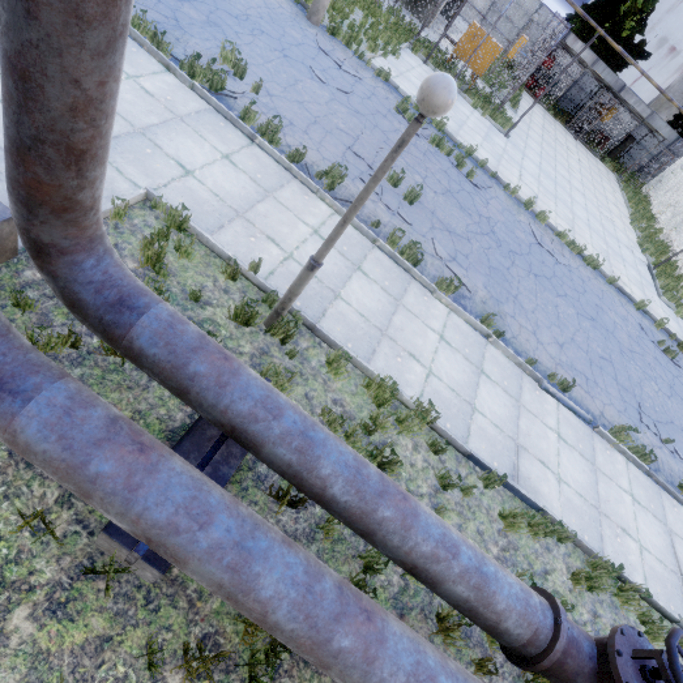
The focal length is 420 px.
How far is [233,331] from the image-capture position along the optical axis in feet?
17.4

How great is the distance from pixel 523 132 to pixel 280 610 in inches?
994

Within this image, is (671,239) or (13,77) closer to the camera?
(13,77)

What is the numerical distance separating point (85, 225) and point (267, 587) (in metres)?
2.87

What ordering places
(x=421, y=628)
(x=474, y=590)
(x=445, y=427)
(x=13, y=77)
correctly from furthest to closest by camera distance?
(x=445, y=427), (x=421, y=628), (x=474, y=590), (x=13, y=77)

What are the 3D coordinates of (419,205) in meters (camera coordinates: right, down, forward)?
(1.91, -3.33, 10.55)

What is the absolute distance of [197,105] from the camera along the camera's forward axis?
25.3 ft

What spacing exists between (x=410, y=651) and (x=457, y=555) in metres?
0.94

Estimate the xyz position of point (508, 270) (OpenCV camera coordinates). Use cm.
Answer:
(437, -183, 1131)

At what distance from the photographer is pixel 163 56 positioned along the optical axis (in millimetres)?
7698

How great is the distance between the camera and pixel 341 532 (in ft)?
15.1

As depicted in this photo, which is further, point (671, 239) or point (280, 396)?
point (671, 239)

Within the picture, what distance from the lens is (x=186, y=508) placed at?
2668mm

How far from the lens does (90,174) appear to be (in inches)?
107

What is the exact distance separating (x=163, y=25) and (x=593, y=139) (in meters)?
34.4

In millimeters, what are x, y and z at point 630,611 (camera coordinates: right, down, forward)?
(4408, 4154, 6514)

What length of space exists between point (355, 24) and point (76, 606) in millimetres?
18443

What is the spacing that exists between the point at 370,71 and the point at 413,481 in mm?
13954

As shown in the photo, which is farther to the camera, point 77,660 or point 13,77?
point 77,660

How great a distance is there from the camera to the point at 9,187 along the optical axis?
2707mm

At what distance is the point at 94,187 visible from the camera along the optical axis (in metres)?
2.82

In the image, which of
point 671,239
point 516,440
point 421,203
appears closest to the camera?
point 516,440

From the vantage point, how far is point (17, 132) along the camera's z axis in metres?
2.39
